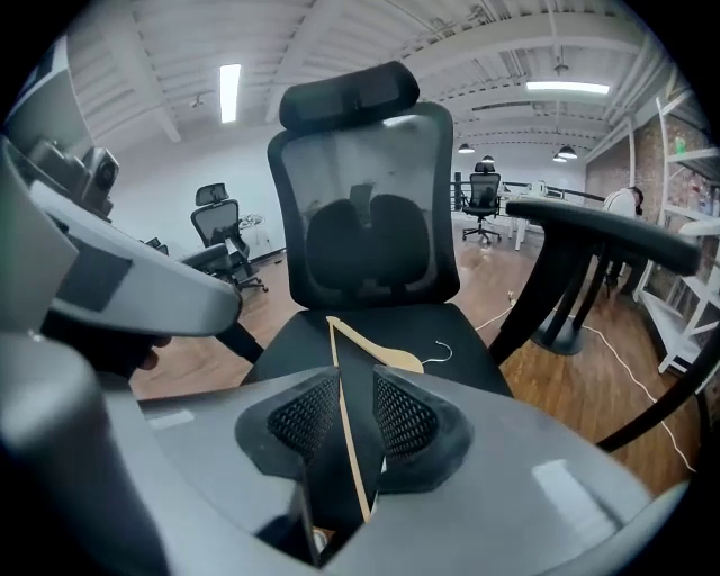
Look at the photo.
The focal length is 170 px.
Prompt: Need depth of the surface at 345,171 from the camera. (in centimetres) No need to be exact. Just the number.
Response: 36

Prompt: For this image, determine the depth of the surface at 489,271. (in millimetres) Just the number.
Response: 1487

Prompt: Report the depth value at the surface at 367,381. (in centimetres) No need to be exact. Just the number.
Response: 27

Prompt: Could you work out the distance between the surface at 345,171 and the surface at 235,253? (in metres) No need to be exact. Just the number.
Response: 1.64

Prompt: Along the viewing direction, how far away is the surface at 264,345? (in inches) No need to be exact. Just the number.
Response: 43

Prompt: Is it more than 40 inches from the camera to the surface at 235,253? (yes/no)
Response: Yes.

